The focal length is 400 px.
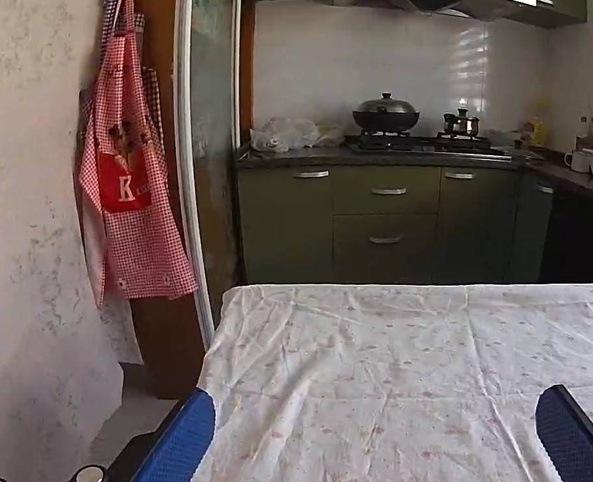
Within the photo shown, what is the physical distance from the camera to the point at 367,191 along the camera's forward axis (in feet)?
5.45

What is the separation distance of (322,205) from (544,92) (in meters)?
1.56

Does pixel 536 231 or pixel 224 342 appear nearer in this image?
pixel 224 342

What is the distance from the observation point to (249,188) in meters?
1.68

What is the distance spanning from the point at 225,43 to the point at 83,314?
116.7 centimetres

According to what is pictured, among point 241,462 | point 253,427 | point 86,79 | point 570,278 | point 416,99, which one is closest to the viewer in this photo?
point 241,462

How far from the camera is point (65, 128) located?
91.2cm

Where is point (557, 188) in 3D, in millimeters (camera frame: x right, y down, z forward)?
(1006, -234, 1308)

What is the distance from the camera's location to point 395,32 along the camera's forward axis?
6.273 ft

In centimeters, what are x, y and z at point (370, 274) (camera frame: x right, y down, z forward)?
(33.5, 15.3, 177.9)

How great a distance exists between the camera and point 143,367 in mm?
1432

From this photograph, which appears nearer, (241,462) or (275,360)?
(241,462)

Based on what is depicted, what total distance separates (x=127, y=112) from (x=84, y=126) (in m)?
0.14

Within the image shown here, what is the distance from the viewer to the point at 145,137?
100.8cm

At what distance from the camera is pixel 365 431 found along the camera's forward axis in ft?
1.14

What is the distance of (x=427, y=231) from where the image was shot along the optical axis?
1.71m

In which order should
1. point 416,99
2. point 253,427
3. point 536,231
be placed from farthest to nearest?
point 416,99 > point 536,231 > point 253,427

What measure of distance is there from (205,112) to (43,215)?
2.102 ft

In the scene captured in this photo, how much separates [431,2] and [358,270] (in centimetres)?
138.0

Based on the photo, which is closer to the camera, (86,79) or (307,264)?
(86,79)

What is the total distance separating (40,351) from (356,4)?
2.07m

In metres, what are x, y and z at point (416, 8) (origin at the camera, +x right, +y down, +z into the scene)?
(0.543, -1.197, 1.699)

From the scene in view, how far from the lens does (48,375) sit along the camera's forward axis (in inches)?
31.12
